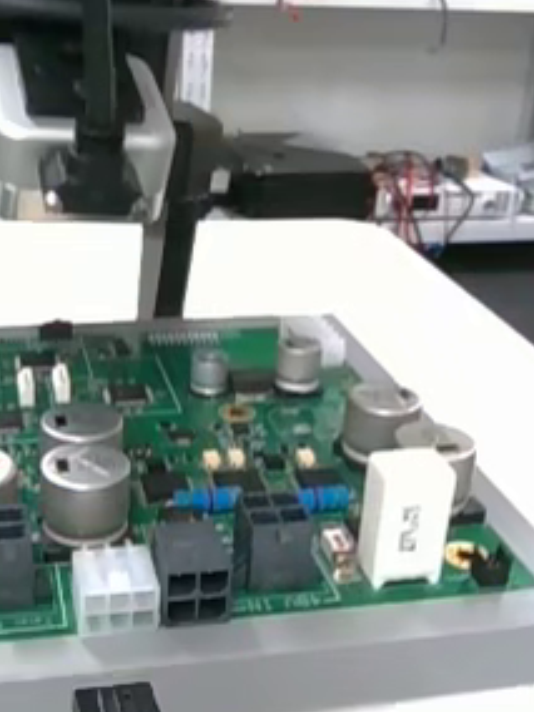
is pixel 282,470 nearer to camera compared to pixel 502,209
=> yep
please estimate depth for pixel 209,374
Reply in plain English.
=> Judging by eye, pixel 209,374 is 279mm from the camera.
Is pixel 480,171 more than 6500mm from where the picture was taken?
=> nope
